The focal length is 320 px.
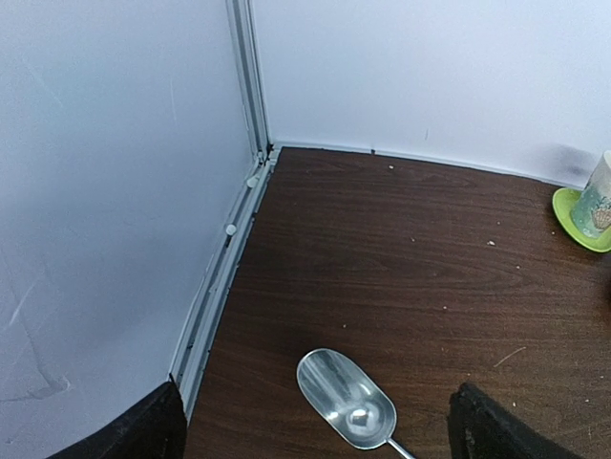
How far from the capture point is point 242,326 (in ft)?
1.223

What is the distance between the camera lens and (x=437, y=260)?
16.58 inches

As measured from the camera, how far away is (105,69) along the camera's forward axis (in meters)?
0.207

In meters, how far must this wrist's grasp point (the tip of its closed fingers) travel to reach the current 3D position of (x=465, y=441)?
0.049

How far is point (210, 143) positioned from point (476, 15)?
17.36 inches

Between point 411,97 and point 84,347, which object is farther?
point 411,97

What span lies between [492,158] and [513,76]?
6.72 inches

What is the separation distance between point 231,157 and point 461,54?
1.346ft

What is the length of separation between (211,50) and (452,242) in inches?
17.27

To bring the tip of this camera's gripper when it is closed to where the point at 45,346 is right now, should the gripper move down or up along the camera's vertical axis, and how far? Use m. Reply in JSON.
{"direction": "down", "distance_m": 0.029}

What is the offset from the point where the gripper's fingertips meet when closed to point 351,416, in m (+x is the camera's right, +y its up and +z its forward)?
(0.037, -0.125, 0.196)

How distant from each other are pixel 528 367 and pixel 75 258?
0.493m

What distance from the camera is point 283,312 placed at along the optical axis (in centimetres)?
38.4

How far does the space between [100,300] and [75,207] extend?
0.090 meters

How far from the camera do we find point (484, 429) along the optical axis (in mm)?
70

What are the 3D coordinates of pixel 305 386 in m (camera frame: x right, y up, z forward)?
(-0.008, -0.137, 0.277)

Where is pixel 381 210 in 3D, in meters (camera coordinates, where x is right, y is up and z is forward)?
(0.103, 0.042, 0.480)

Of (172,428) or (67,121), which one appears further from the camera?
(67,121)

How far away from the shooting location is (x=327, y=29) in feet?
1.396

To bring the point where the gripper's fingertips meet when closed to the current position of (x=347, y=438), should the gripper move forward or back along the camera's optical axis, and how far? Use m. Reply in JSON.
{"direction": "forward", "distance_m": 0.172}

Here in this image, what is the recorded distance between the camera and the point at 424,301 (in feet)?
1.260

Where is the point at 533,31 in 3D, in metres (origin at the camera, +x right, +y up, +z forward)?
(0.336, 0.317, 0.341)

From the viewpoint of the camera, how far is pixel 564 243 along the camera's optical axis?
1.404 ft

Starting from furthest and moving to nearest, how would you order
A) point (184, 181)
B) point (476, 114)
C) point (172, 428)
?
point (476, 114) → point (184, 181) → point (172, 428)

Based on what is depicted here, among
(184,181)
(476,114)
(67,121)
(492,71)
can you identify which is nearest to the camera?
(67,121)

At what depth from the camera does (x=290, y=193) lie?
51.0cm

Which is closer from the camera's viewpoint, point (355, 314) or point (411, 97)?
point (355, 314)
